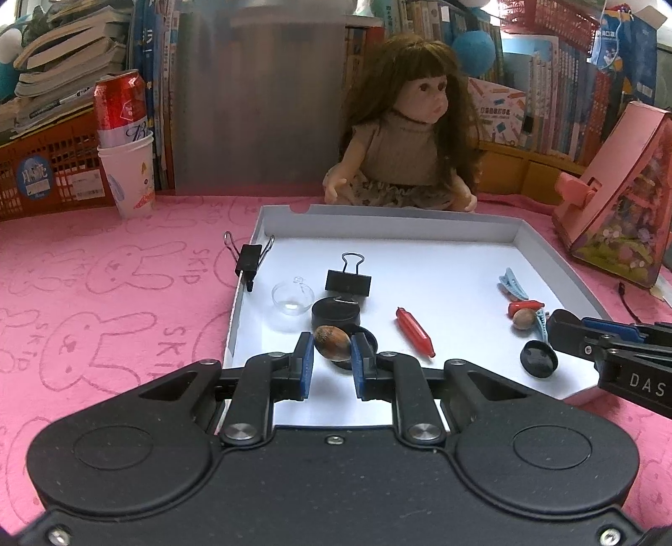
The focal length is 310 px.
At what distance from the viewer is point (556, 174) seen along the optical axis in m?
0.441

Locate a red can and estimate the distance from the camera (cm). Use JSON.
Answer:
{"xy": [121, 110], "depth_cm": 25.7}

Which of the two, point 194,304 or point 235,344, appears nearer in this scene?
point 235,344

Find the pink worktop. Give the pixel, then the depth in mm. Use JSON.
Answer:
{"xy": [105, 294], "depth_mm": 225}

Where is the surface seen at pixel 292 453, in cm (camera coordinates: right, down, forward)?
(-0.8, 3.7, 5.3)

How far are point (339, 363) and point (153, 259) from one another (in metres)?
0.209

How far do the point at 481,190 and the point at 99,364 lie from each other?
53.6cm

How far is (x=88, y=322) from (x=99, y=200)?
266mm

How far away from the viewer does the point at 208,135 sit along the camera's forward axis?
372 millimetres

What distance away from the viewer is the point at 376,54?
28.7 centimetres

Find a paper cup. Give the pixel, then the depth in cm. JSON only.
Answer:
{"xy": [128, 179], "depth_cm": 31.0}

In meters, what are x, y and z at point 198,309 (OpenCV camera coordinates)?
(-0.105, 0.035, 0.225)

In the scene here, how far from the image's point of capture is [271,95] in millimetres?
365

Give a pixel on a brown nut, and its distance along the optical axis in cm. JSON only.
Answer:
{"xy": [333, 341], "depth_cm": 15.2}

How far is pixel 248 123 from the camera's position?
0.376 m

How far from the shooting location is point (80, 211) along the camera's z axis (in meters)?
0.347

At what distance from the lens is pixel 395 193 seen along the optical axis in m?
0.376

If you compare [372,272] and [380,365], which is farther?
[372,272]

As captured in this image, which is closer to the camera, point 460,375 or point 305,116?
point 460,375

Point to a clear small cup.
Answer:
(292, 297)

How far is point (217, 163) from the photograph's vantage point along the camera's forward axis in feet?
1.268

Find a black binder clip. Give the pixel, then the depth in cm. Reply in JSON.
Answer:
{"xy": [349, 281], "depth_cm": 23.3}

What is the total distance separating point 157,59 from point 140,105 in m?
0.085
